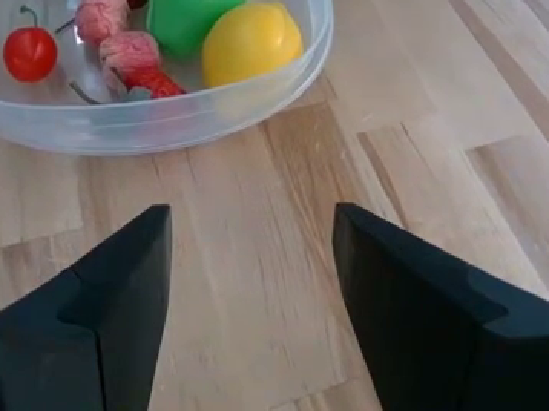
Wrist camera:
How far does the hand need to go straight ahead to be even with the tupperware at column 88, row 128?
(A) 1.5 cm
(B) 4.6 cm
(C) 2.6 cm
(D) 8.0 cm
(D)
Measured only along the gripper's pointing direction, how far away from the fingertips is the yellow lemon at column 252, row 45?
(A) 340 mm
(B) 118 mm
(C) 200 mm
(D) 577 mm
(B)
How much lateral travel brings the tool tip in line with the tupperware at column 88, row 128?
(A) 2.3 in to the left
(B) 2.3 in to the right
(A)
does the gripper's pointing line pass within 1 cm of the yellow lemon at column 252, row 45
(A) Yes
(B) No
(B)
